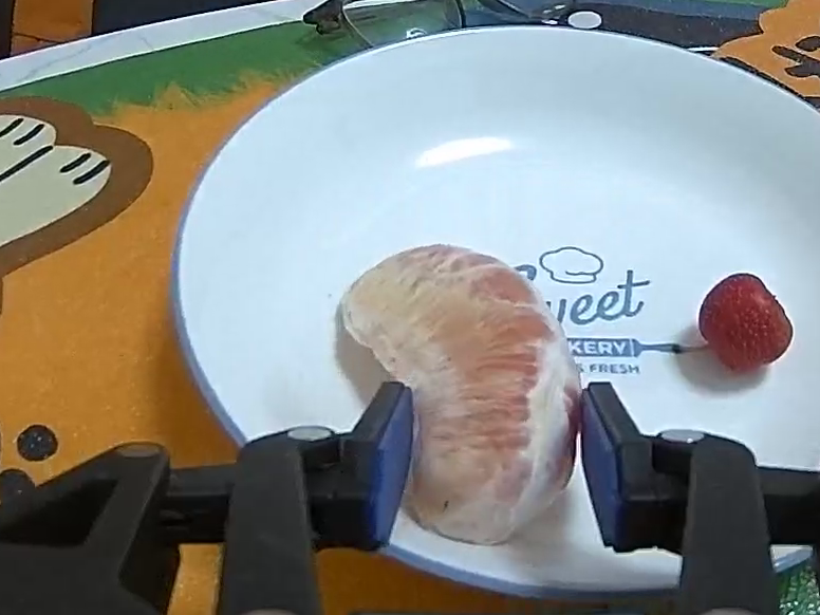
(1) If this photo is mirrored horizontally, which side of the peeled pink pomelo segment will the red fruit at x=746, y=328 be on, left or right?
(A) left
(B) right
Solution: (A) left
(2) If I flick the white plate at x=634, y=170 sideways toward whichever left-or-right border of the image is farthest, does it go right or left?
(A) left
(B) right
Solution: (A) left
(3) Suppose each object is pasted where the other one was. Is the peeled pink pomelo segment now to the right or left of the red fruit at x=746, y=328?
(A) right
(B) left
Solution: (A) right
